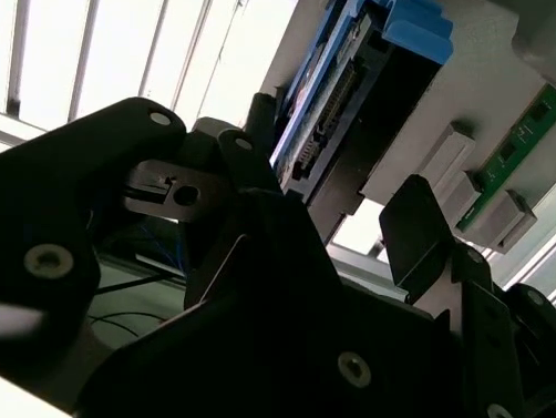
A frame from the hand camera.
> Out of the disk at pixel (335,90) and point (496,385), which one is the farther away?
disk at pixel (335,90)
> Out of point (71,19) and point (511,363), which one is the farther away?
point (71,19)
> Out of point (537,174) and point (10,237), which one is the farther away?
point (537,174)
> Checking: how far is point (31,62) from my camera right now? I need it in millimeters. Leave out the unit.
284
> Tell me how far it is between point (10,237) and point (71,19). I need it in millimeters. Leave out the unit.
248
